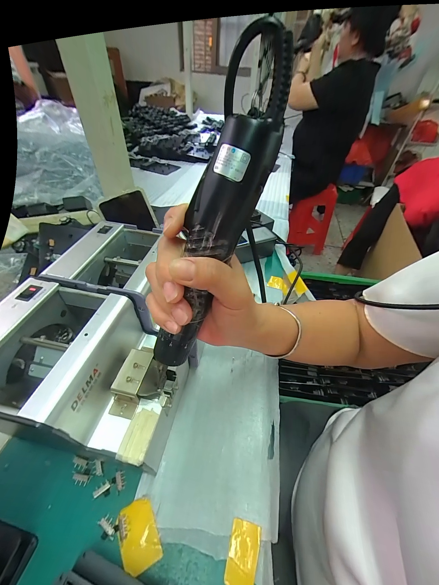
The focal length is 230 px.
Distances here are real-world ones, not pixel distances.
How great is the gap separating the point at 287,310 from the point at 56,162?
801mm

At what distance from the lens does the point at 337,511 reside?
253mm

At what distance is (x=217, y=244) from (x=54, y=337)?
9.22 inches

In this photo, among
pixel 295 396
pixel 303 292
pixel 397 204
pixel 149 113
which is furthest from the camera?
pixel 149 113

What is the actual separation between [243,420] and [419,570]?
173 millimetres

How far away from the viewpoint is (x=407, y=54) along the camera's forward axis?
1.457 m

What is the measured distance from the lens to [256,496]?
0.788ft

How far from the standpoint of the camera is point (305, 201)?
1505mm

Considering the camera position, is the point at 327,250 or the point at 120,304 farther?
the point at 327,250

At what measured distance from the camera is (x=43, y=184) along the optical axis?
0.608 meters

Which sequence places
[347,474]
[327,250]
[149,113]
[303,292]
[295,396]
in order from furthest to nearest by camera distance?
[327,250] → [149,113] → [295,396] → [303,292] → [347,474]

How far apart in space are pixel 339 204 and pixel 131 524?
106.09 inches

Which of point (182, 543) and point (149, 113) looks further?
point (149, 113)

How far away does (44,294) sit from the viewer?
23.5 centimetres

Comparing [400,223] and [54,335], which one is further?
[400,223]

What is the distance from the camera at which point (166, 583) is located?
20.2 centimetres

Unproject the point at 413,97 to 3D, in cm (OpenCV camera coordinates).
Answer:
(148.0, -148.6, 174.0)

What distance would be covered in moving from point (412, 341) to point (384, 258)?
4.109 feet

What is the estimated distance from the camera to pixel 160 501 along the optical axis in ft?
0.766

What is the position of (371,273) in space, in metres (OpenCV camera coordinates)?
(0.860, -0.106, 1.295)

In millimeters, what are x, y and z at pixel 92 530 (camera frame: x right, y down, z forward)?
(-121, 227, 218)

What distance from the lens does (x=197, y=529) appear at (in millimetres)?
221

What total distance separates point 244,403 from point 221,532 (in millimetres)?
124
